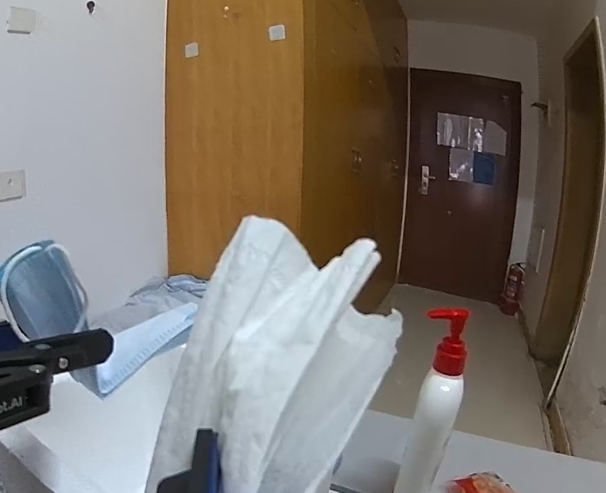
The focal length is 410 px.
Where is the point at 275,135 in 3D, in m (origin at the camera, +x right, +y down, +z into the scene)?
(-0.083, -0.388, 1.402)

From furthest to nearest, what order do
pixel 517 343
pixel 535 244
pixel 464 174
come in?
pixel 464 174 > pixel 535 244 > pixel 517 343

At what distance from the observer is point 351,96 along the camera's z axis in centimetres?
187.3

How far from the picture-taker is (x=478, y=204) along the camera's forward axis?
11.441 ft

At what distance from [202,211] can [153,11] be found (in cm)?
87.4

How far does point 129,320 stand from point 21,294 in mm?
1231

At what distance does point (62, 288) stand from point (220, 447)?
13.5 cm

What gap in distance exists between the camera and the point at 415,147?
362.7 cm

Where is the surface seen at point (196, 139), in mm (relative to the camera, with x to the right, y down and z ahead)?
(-391, -426, 1521)

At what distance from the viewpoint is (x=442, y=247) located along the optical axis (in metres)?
3.678

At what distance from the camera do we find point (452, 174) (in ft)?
11.612

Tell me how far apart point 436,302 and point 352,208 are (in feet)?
5.705

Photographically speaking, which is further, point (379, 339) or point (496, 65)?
point (496, 65)

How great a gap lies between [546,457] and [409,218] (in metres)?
3.448

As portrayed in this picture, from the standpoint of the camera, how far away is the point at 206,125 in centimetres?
149.5

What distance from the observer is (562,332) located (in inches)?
90.65

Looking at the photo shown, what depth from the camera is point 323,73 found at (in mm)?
1501

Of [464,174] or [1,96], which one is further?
[464,174]

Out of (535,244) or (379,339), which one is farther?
(535,244)

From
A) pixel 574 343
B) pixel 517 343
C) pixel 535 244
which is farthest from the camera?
pixel 535 244

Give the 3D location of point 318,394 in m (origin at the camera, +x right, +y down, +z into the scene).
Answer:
(0.005, 0.037, 0.098)

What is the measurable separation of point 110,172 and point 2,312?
24.08 inches

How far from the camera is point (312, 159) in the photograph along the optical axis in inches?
57.92
